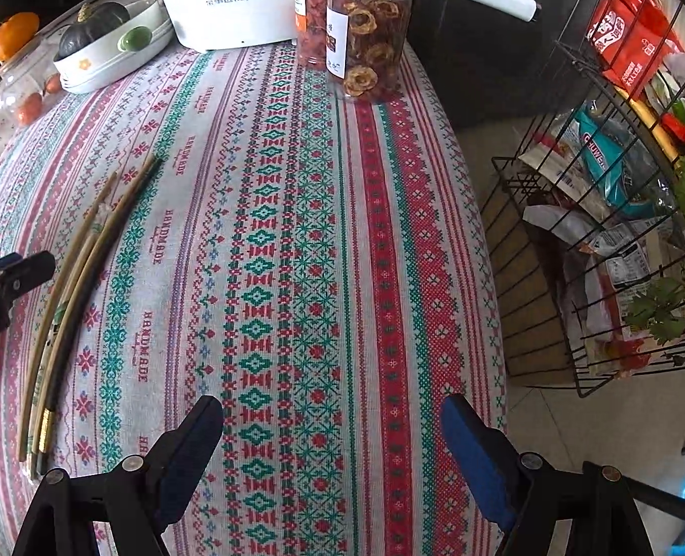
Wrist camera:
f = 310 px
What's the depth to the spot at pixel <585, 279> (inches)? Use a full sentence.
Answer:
The camera is separated from the spot at pixel <585, 279> by 9.4 inches.
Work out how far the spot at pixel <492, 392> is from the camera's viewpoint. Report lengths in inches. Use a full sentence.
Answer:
The distance between the lens and the spot at pixel <492, 392> is 5.6 inches.
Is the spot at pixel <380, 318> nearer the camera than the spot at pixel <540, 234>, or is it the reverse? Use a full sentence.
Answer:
Measured from the camera, the closer of the spot at pixel <380, 318> and the spot at pixel <540, 234> is the spot at pixel <380, 318>.
